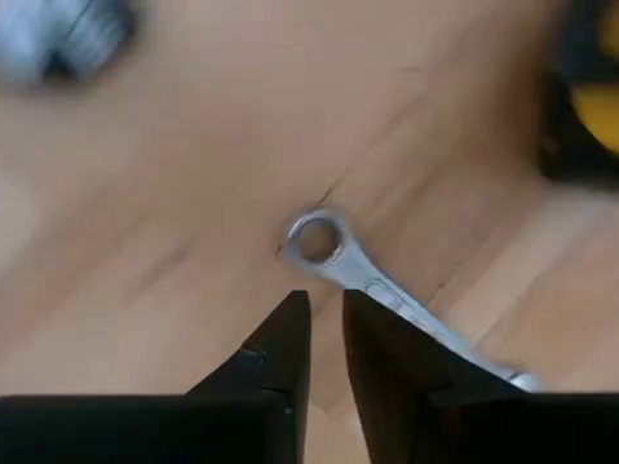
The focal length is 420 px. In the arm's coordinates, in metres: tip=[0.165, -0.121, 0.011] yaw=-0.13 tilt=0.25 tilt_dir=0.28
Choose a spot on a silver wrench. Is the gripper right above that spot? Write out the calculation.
Silver wrench: at (348, 266)
Spot straight below the gripper: (306, 286)
Gap right in the image: about 0.012 m
Gap up in the image: about 0.007 m
Image right, in the arm's axes = (cos(yaw), sin(yaw)) = (cos(-0.13), sin(-0.13)) = (0.992, -0.130)
Image up, in the arm's axes = (-sin(yaw), cos(yaw)) = (0.130, 0.992)
Move = gap right * image right + gap up * image up = 0.012 * (0.992, -0.130) + 0.007 * (0.130, 0.992) = (0.013, 0.005) m
New position = tip + move = (0.165, -0.121) + (0.013, 0.005) = (0.178, -0.116) m
Length of the move = sqrt(0.013^2 + 0.005^2) = 0.014 m
Lined up (within 0.02 m)? 0.014 < 0.02, so yes
